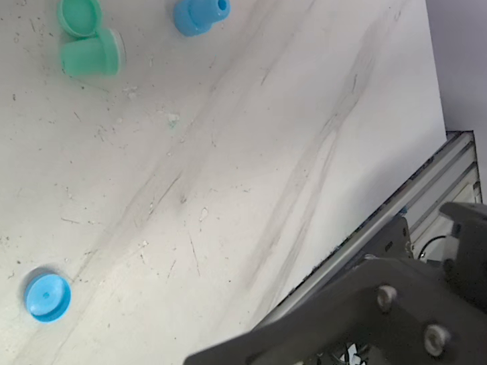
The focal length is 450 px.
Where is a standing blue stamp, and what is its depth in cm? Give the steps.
Position in the image: (200, 13)
Opposite edges: (173, 21), (229, 3)
Apparent size = √((229 - 173)² + (21 - 3)²) = 59 px
Actual size ≈ 4.1 cm
Depth = focal length × actual size / apparent size = 450 × 4.1 / 59 = 31.3 cm
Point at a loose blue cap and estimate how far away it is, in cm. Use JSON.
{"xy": [46, 296], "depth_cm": 27.1}
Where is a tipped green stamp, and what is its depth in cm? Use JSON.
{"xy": [92, 57], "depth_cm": 26.5}
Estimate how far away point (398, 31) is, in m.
0.511
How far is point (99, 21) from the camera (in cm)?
28.0
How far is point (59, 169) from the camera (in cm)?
27.6
